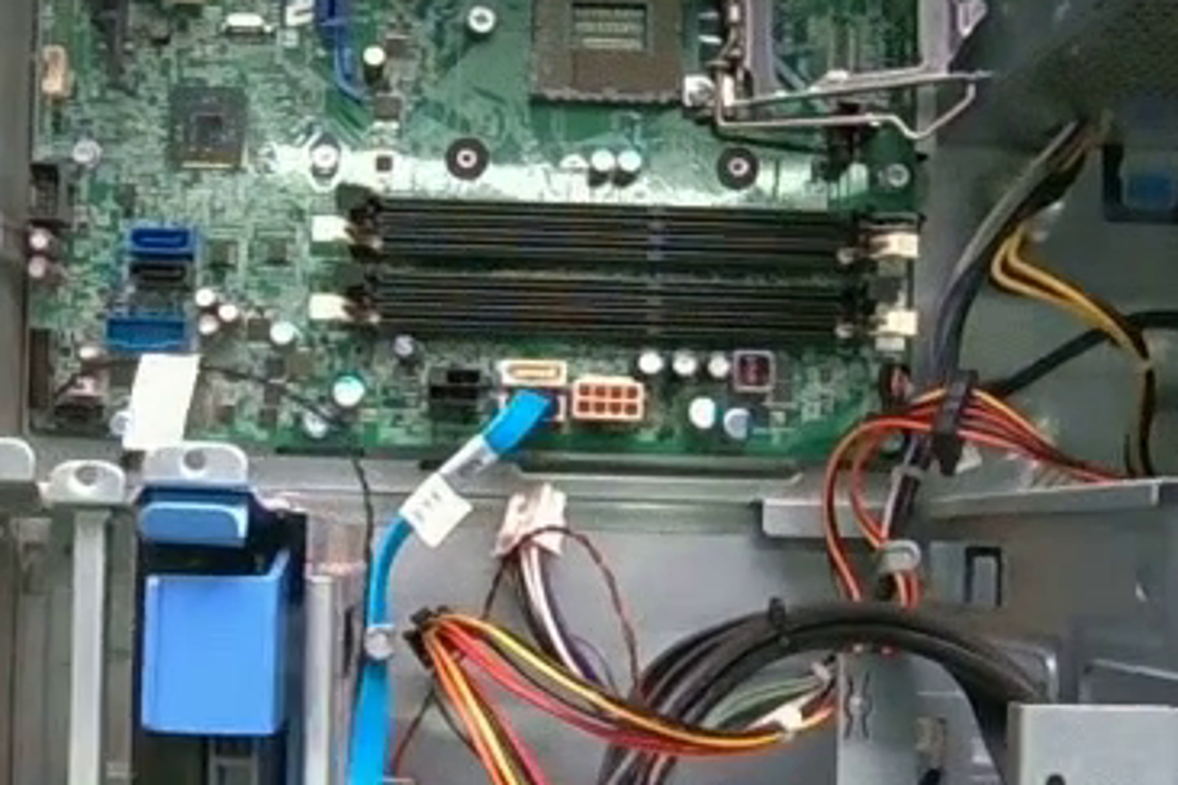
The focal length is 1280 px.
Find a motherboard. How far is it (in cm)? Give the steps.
Location: (477, 69)
Opposite edges: (37, 75), (918, 107)
Apparent size = √((918 − 37)² + (107 − 75)²) = 882 px
Actual size ≈ 23.9 cm
Depth = focal length × actual size ÷ apparent size = 1280 × 23.9 ÷ 882 = 34.7 cm
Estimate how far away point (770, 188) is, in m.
0.353
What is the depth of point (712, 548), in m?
0.361
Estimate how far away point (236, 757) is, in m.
0.214
